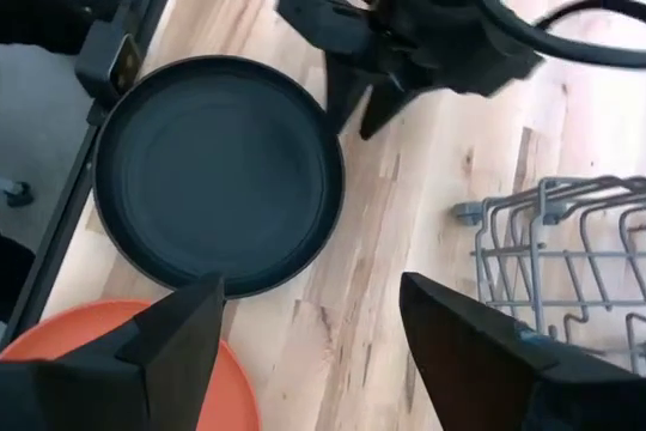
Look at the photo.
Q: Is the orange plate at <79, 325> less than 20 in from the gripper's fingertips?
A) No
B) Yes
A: B
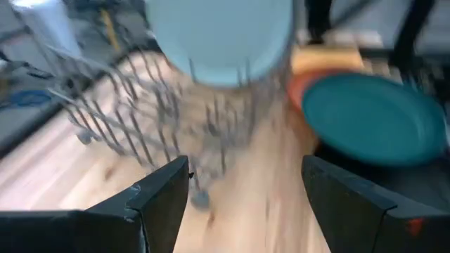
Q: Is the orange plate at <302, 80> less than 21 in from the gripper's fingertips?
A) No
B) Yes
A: B
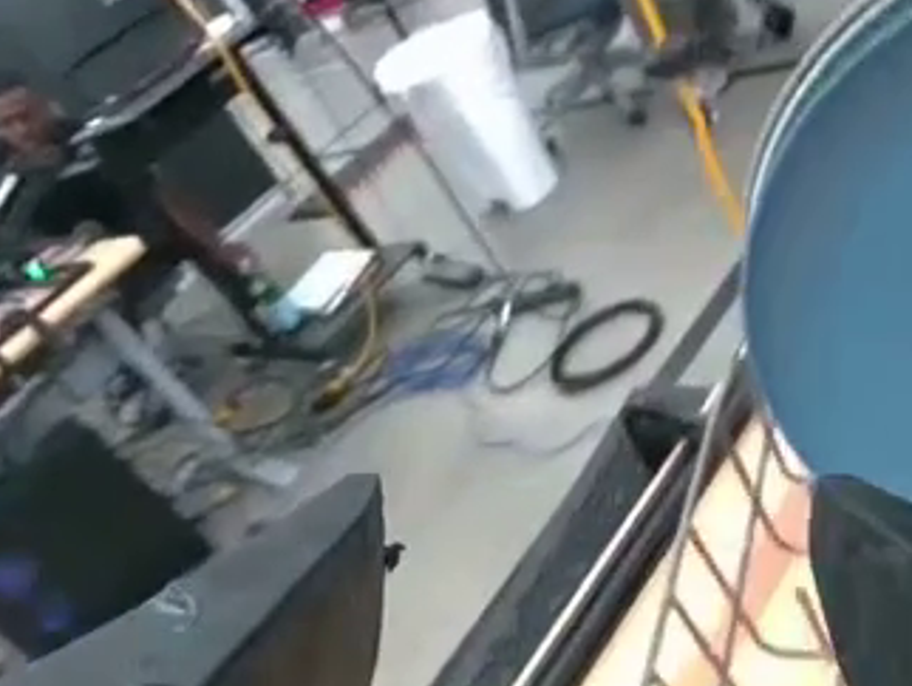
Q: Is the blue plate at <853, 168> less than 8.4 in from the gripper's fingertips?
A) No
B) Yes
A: A
